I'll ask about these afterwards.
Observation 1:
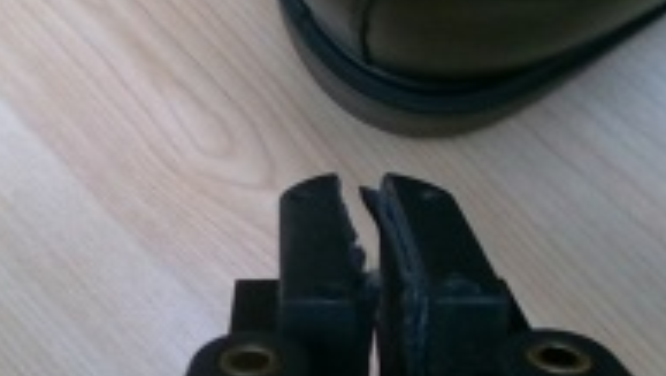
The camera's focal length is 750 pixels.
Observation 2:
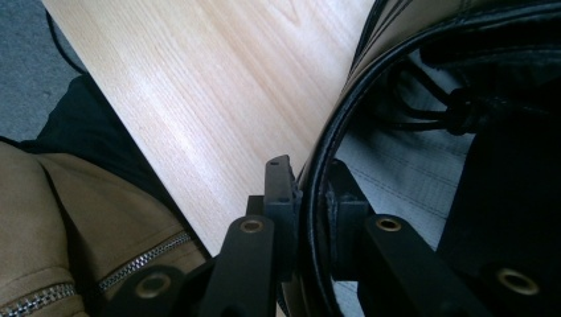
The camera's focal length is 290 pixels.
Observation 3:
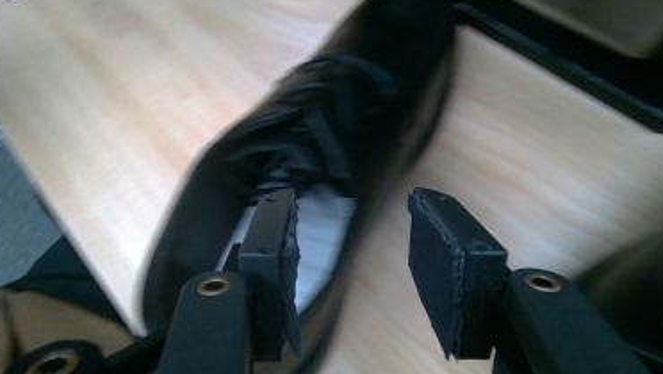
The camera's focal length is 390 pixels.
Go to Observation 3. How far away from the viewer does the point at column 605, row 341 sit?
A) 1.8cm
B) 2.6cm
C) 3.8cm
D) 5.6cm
D)
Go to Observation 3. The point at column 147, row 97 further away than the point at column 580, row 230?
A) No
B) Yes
B)
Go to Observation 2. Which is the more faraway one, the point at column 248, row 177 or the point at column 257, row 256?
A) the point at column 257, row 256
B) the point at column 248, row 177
B)
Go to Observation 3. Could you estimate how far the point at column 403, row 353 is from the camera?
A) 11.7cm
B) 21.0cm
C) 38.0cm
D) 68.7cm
B)
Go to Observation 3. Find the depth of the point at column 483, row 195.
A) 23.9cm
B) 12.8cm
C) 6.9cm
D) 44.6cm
A)
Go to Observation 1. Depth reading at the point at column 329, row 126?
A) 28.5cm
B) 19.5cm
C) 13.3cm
B)
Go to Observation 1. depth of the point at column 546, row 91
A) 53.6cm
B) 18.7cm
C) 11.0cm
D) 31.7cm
B)
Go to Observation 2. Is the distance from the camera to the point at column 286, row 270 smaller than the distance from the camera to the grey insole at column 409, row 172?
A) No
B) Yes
B)
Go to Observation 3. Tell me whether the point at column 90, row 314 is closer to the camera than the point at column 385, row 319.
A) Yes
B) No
B)
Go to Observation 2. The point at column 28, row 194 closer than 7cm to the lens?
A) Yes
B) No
B)
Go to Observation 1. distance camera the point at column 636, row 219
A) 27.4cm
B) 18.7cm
B)
